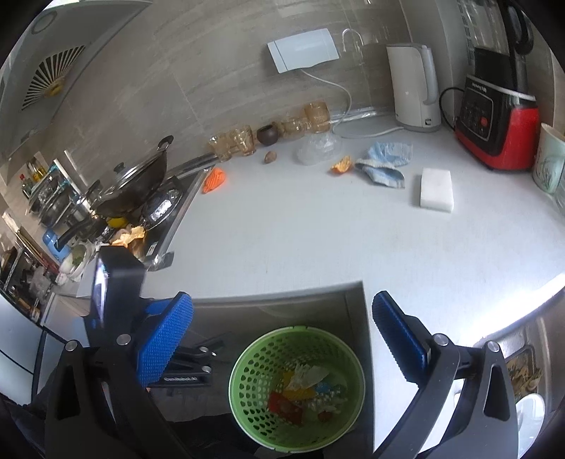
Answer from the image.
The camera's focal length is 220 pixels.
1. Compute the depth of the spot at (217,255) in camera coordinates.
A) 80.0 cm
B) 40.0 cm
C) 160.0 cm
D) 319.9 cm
B) 40.0 cm
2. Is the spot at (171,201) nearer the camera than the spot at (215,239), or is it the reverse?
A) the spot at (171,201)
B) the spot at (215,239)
B) the spot at (215,239)
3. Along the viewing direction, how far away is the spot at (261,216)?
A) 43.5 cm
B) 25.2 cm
A) 43.5 cm
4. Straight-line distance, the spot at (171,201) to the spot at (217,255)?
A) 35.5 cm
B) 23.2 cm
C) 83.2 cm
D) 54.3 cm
A) 35.5 cm
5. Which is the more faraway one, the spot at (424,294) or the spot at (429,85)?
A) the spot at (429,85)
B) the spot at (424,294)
A) the spot at (429,85)
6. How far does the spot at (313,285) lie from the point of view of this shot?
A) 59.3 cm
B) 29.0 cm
B) 29.0 cm
